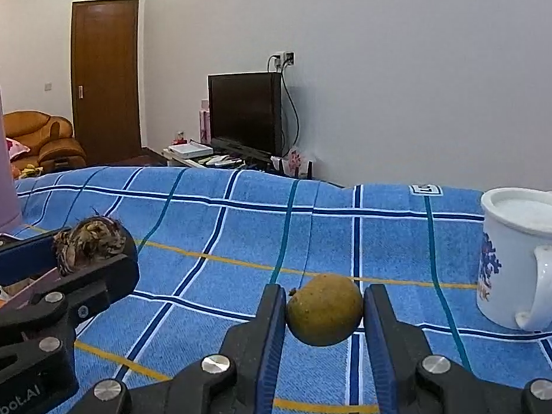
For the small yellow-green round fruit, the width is 2.7 cm.
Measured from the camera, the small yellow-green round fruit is 11.2 cm away.
